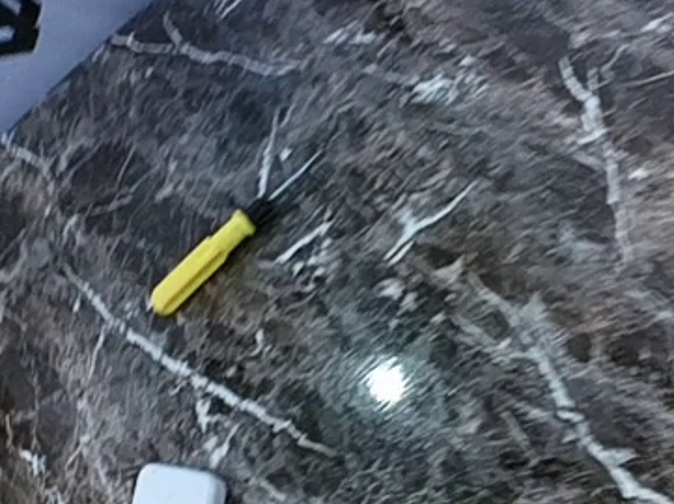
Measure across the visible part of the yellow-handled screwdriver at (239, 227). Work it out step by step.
Actual size ≈ 15.3 cm
Opposite edges: (153, 310), (319, 151)
Size in pixels = √((319 − 153)² + (310 − 151)²) = 230 px
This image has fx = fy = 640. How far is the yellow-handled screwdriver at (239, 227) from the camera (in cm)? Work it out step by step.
Depth = focal length × actual size / size in pixels = 640 × 15.3 / 230 = 42.6 cm
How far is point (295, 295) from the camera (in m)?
0.376
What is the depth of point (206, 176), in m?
0.447
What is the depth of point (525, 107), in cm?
40.2
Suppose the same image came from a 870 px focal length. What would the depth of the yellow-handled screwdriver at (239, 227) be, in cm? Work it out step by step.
Depth = focal length × actual size / size in pixels = 870 × 15.3 / 230 = 57.9 cm
